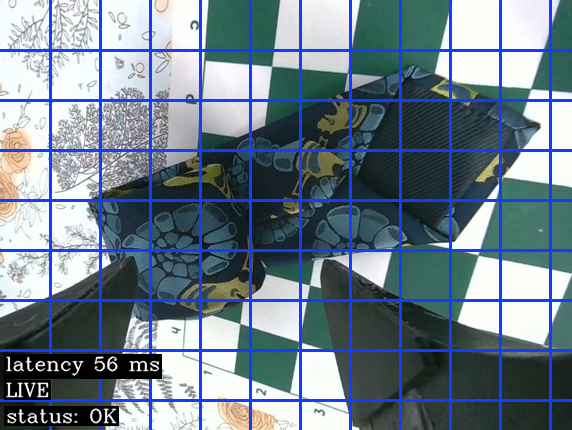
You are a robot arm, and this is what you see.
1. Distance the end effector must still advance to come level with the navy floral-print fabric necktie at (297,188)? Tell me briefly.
I'd say 5.0 cm.
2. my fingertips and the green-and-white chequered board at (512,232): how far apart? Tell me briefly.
I estimate 13.2 cm.
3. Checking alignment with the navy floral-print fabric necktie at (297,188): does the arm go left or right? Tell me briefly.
Pretty sure it's right.
